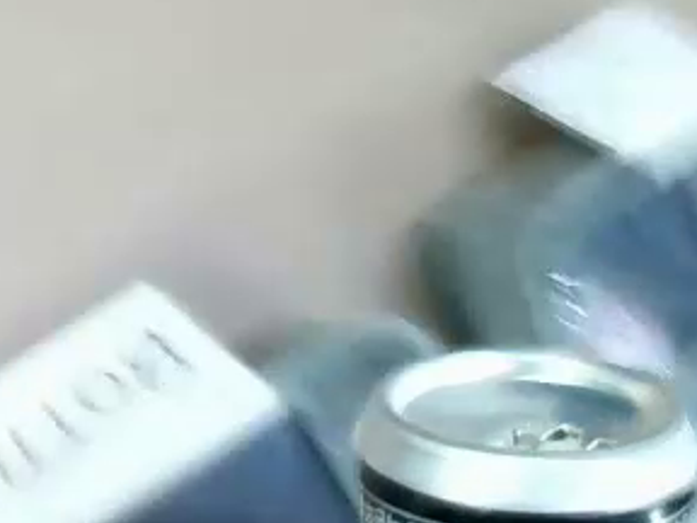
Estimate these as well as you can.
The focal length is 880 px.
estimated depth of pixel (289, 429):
0.433 m
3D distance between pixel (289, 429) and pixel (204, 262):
0.093 m
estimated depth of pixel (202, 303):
0.417 m
